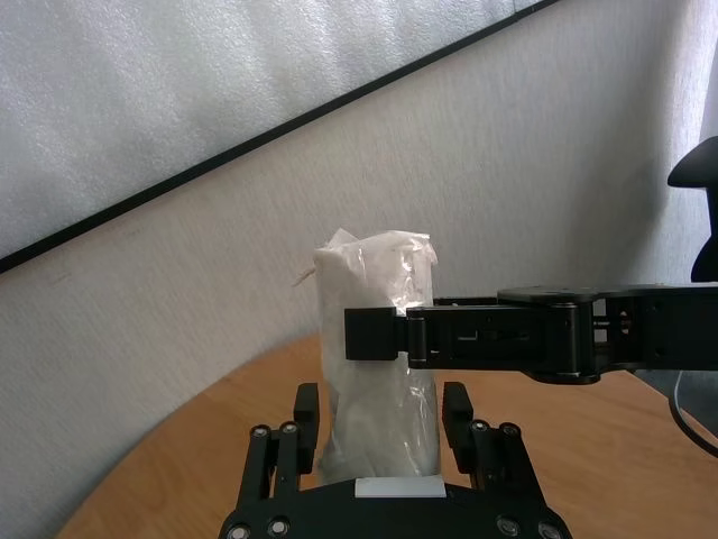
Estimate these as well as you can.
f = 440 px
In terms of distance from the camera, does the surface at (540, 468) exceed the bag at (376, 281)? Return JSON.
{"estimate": true}
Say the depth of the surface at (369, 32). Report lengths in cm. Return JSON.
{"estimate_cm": 51.5}
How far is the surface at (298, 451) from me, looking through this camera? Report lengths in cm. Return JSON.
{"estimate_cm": 13.5}
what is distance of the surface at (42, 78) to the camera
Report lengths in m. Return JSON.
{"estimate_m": 0.370}
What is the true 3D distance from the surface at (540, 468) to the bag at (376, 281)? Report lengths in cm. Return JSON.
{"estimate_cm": 26.0}
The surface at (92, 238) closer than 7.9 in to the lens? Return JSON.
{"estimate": false}
